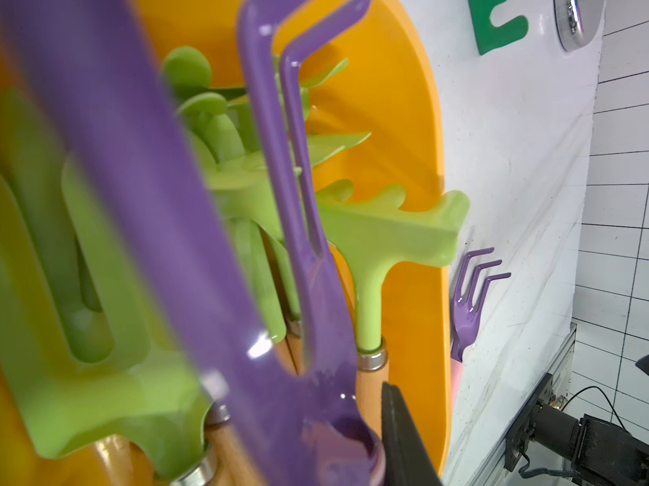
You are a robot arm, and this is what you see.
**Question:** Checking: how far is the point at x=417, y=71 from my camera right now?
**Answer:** Roughly 9.9 cm.

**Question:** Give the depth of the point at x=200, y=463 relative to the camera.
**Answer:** Roughly 9.8 cm.

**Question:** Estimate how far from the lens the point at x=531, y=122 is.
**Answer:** Roughly 31.9 cm.

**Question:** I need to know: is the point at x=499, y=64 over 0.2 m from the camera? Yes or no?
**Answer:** Yes.

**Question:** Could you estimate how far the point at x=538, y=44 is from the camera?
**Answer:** Roughly 30.1 cm.

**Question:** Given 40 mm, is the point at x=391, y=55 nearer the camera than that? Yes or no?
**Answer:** No.

